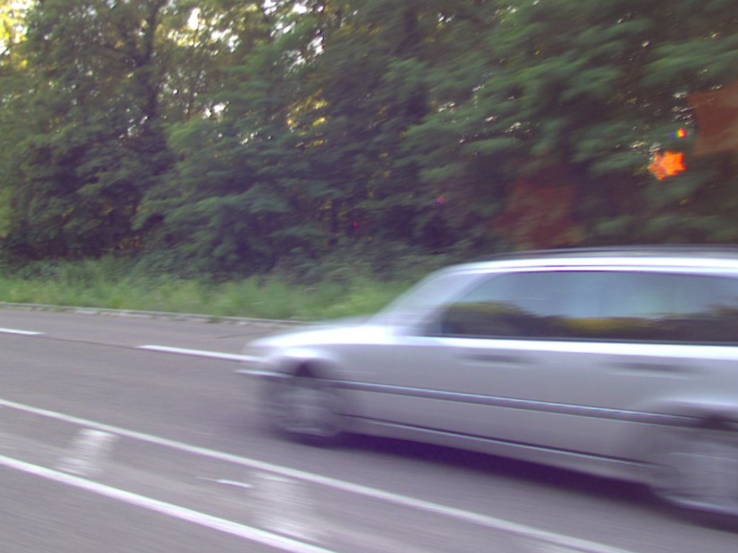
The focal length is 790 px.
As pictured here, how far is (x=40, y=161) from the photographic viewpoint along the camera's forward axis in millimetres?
30758

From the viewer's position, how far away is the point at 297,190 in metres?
23.3

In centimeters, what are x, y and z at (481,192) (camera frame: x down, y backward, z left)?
(-202, -1980, -269)

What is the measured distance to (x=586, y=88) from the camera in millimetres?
15637

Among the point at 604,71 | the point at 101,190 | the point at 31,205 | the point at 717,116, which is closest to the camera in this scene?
the point at 604,71

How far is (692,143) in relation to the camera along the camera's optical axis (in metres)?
15.5

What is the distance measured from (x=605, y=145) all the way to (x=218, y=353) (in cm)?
904

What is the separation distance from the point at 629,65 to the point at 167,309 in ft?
36.6

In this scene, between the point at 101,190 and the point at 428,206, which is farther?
the point at 101,190

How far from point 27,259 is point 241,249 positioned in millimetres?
12215

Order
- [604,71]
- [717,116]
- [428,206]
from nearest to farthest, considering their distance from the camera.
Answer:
[604,71] < [717,116] < [428,206]

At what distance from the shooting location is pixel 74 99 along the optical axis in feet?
114

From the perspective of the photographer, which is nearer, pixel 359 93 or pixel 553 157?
pixel 553 157

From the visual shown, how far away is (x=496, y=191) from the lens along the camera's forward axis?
19.4 m

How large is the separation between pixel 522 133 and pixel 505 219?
3383 mm

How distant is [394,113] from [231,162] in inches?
209

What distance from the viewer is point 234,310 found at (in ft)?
52.4

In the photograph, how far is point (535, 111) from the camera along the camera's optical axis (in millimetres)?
16654

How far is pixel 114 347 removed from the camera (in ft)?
37.8

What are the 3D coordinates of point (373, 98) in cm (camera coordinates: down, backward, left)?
(-512, -2327, -11)

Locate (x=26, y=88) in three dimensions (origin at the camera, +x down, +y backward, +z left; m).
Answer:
(-8.88, -36.07, 16.60)

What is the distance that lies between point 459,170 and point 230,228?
8640 millimetres
